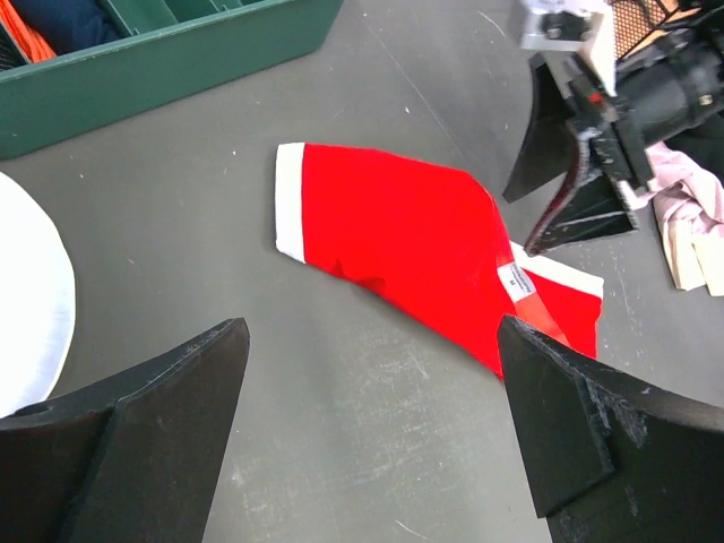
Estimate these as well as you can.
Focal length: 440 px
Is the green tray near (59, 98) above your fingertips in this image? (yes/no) yes
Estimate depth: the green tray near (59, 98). 25.9 cm
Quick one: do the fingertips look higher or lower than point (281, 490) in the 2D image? higher
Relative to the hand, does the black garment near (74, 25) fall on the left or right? left
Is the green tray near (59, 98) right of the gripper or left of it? left
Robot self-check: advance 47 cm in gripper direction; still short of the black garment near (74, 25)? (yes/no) no
